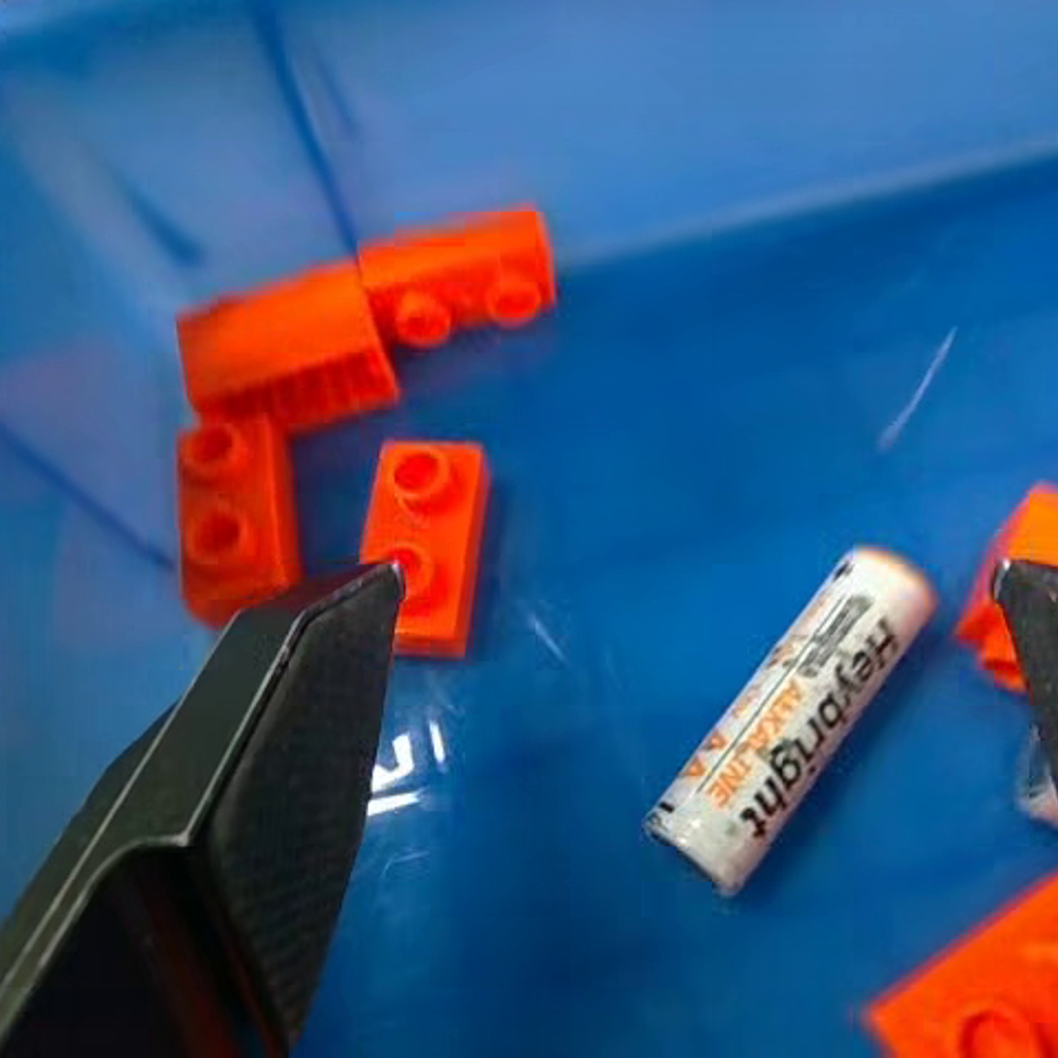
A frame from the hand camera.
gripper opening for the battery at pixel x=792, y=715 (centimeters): 1.5
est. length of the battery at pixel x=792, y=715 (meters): 0.052
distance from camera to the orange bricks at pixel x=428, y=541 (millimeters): 134
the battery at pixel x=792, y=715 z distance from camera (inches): 4.6
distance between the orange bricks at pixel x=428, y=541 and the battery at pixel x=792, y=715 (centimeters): 5.9
